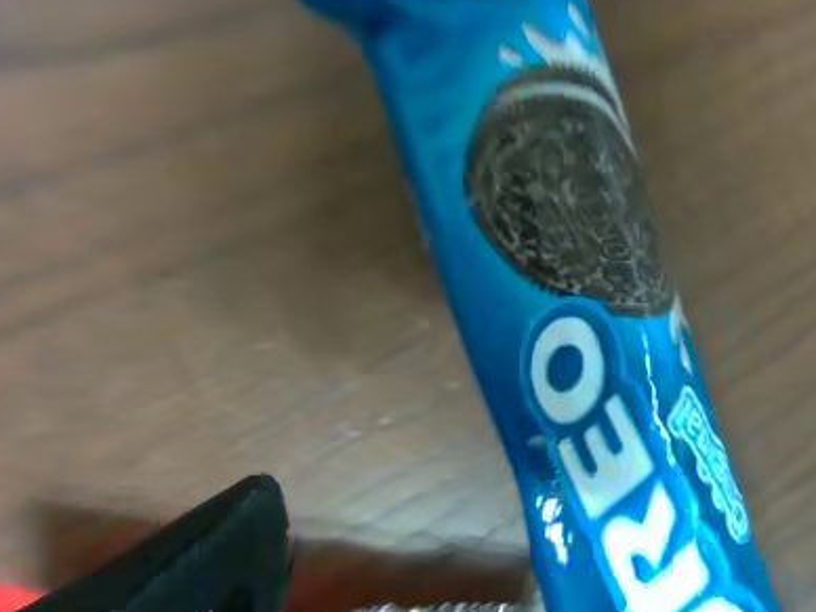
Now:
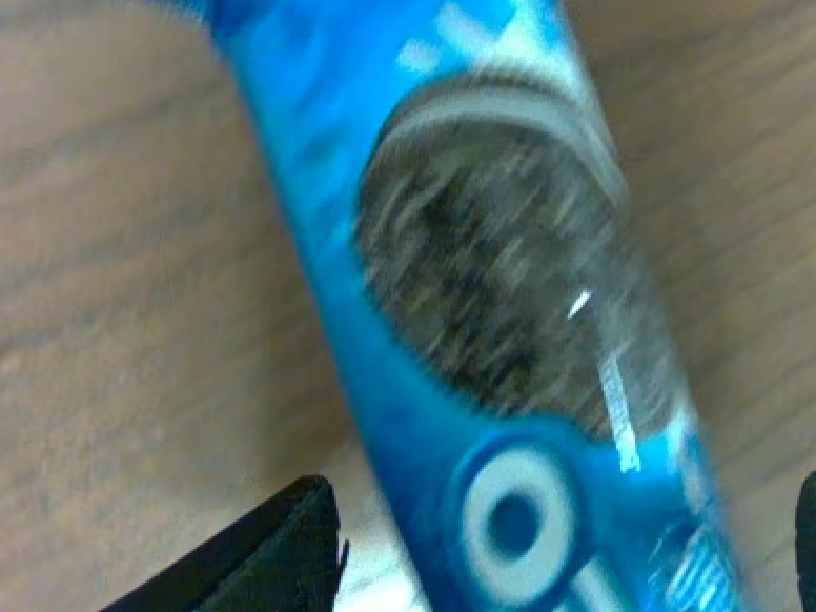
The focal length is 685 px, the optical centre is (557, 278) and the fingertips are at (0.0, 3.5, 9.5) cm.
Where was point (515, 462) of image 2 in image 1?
[567, 327]
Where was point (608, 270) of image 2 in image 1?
[630, 203]
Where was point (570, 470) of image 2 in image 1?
[604, 333]
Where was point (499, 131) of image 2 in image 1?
[561, 107]
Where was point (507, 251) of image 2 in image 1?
[562, 184]
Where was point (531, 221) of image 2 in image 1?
[580, 166]
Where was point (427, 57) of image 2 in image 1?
[516, 57]
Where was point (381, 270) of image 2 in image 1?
[481, 197]
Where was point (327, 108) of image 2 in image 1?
[444, 88]
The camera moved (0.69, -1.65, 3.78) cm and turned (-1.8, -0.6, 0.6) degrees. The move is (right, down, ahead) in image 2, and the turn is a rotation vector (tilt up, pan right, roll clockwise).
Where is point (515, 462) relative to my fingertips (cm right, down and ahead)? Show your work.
Same point in image 1: (567, 327)
Lens distortion: small
With the camera's turn undone = (567, 327) rotated by (1.8, 0.6, -0.6) degrees = (575, 305)
Disparity in y = 305 - 462 = -157 px
Pixels from centre = 305 - 278 = 27 px
Depth = (focal length * move down - pixels from centre * move ahead) / disparity = (685 * (-1.65) - 27 * 3.78) / (-157) = (-1130.25 - 102.06) / (-157) = -1232.31 / (-157) = 7.8 cm
Right of the camera = (x - centre x) * depth / focal length = (515 - 557) * 7.8 / 685 = -0.5 cm
Down from the camera = (y - centre y) * depth / focal length = (462 - 278) * 7.8 / 685 = 2.1 cm
From the fingertips = (right, down, depth) - fingertips = (-0.5, 2.1, 7.8) - (0.0, 3.5, 9.5) = (-0.5, -1.4, -1.7) cm
Between the fingers? no
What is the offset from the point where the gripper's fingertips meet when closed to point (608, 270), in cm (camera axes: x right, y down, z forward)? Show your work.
Same point in image 1: (630, 203)
Lens distortion: small
With the camera's turn undone = (630, 203) rotated by (1.8, 0.6, -0.6) degrees = (637, 180)
Disparity in y = 180 - 270 = -90 px
Pixels from centre = 180 - 278 = -98 px
Depth = (focal length * move down - pixels from centre * move ahead) / disparity = (685 * (-1.65) - (-98) * 3.78) / (-90) = (-1130.25 - (-370.44)) / (-90) = -759.81 / (-90) = 8.4 cm
Right of the camera = (x - centre x) * depth / focal length = (608 - 557) * 8.4 / 685 = 0.6 cm
Down from the camera = (y - centre y) * depth / focal length = (270 - 278) * 8.4 / 685 = -0.1 cm
From the fingertips = (right, down, depth) - fingertips = (0.6, -0.1, 8.4) - (0.0, 3.5, 9.5) = (0.6, -3.6, -1.1) cm
Between the fingers? no
